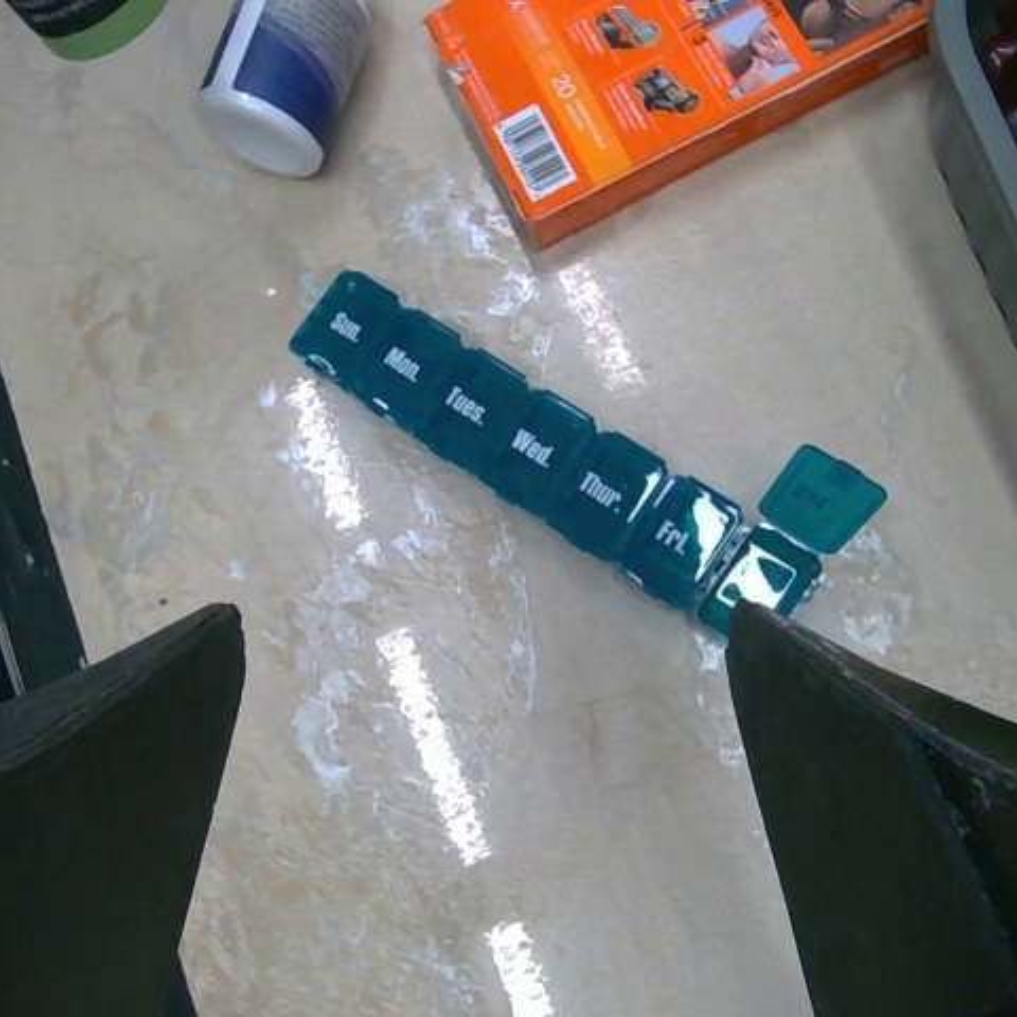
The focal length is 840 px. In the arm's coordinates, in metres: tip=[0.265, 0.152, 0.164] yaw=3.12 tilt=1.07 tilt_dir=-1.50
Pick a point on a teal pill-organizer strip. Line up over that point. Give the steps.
Teal pill-organizer strip: at (604, 488)
Going straight down, the gripper lands at: (555, 649)
Error right in the picture ≈ 0.019 m
Error up in the picture ≈ 0.053 m
Picture right, in the arm's axes = (cos(yaw), sin(yaw)) = (cos(3.12), sin(3.12)) = (-1.000, 0.022)
Picture up, in the arm's axes = (-sin(yaw), cos(yaw)) = (-0.022, -1.000)
Move = error right × picture right + error up × picture up = 0.019 × (-1.000, 0.022) + 0.053 × (-0.022, -1.000) = (-0.020, -0.053) m
Target = tip + move = (0.265, 0.152) + (-0.020, -0.053) = (0.245, 0.099) m
Distance to move = √((-0.020)² + (-0.053)²) = 0.057 m
Lined up before moving (within 0.02 m)? 0.057 ≥ 0.02, so no
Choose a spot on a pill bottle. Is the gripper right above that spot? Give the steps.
Pill bottle: at (278, 79)
Going straight down, the gripper lands at: (555, 649)
Error right in the picture ≈ -0.094 m
Error up in the picture ≈ 0.204 m
Picture right, in the arm's axes = (cos(yaw), sin(yaw)) = (cos(3.12), sin(3.12)) = (-1.000, 0.022)
Picture up, in the arm's axes = (-sin(yaw), cos(yaw)) = (-0.022, -1.000)
Move = error right × picture right + error up × picture up = -0.094 × (-1.000, 0.022) + 0.204 × (-0.022, -1.000) = (0.090, -0.206) m
Target = tip + move = (0.265, 0.152) + (0.090, -0.206) = (0.355, -0.054) m
Distance to move = √(0.090² + (-0.206)²) = 0.225 m
Lined up (within 0.02 m)? 0.225 ≥ 0.02, so no
